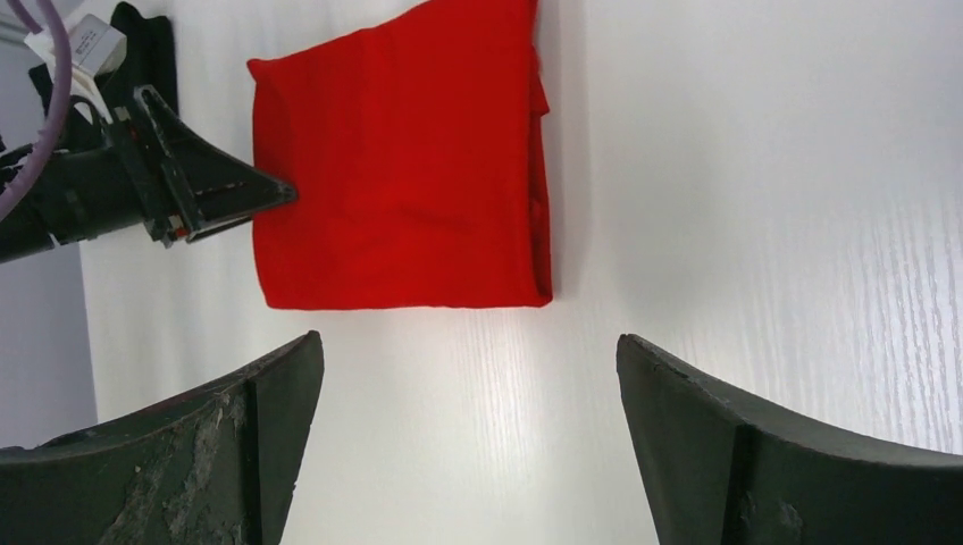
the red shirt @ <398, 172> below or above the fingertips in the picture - above
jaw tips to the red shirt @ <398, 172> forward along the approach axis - 8.4in
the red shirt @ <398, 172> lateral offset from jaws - 2.3in left
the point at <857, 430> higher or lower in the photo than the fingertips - lower
